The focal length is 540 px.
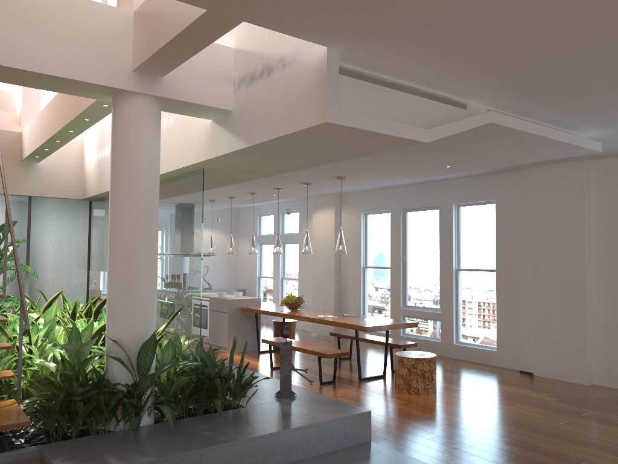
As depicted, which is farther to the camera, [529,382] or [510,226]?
[510,226]

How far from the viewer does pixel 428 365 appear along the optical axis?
19.3ft

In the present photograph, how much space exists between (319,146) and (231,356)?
169 centimetres

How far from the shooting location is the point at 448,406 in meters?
5.41

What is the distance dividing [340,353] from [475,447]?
2234 mm

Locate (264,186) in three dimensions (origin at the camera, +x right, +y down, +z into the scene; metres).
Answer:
(-0.66, -0.67, 7.82)

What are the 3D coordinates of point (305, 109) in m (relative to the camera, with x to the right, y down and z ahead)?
(-0.02, -0.75, 3.27)

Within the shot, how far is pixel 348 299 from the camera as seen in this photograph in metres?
10.0

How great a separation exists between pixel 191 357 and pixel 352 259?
6.02 meters

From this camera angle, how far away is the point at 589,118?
15.1 feet

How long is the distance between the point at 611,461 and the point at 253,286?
31.2 ft

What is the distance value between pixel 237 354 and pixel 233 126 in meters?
5.04

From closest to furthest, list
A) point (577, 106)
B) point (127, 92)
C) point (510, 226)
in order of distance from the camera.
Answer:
point (127, 92)
point (577, 106)
point (510, 226)

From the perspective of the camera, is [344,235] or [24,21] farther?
[344,235]

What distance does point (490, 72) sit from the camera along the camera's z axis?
3523 millimetres

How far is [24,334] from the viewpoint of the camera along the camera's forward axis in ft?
16.7

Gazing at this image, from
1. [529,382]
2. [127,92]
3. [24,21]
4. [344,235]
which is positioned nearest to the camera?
[24,21]

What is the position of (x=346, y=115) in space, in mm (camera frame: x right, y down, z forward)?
(225, -694, 3195)

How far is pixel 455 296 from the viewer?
26.7ft

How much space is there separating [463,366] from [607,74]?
488 cm

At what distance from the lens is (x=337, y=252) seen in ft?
22.2

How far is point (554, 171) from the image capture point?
6787 mm

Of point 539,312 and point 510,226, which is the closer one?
point 539,312
